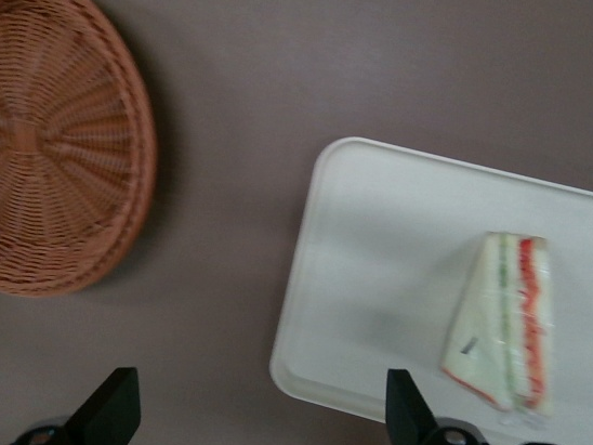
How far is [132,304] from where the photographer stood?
443 mm

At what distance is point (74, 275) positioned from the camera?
38.8cm

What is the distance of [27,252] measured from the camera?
16.69 inches

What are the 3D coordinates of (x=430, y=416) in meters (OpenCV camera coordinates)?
(0.037, 0.054, 0.113)

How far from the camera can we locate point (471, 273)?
37.9cm

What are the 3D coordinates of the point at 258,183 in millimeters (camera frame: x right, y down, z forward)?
(-36, -36, 393)

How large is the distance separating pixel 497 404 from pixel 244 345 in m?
0.246

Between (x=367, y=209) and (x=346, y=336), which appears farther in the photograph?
(x=346, y=336)

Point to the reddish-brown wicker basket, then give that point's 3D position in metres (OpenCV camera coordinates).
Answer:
(28,136), at (-0.257, -0.082, 0.404)

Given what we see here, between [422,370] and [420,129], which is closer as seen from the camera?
[420,129]

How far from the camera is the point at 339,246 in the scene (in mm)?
392

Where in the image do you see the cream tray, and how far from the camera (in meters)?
(380, 266), 0.390 meters

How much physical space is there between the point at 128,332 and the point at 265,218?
0.672ft

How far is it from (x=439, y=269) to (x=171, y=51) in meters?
0.311

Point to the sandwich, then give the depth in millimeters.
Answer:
(502,319), 360 millimeters

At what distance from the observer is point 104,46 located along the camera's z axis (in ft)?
1.086

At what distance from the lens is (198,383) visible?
45.1cm

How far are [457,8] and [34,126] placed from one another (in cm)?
39.0

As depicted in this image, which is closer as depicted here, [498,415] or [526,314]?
[526,314]

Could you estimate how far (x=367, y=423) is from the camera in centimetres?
42.9
